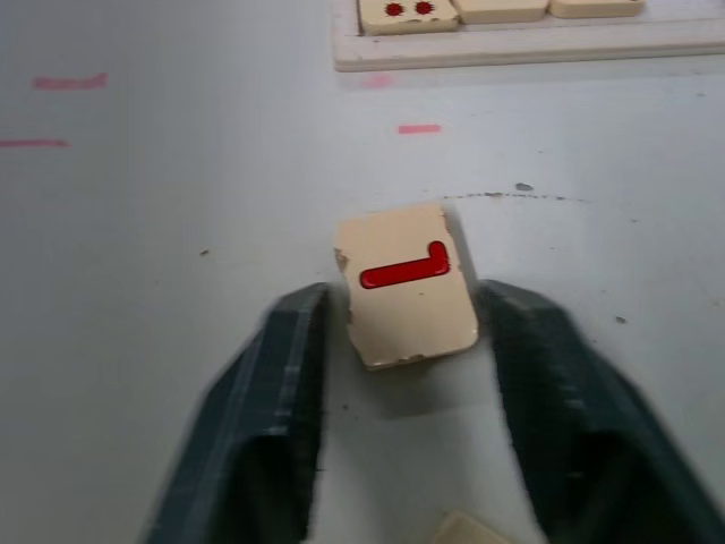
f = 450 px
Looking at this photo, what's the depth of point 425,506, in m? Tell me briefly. The estimated depth of point 425,506 from the camera is 0.089 m.
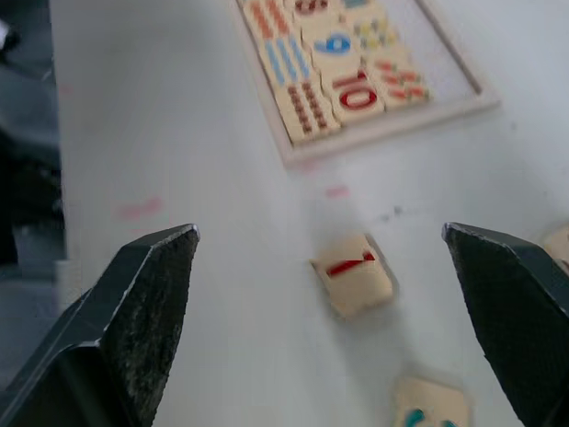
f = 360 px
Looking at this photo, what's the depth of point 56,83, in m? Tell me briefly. The estimated depth of point 56,83 from the camera is 0.224 m.
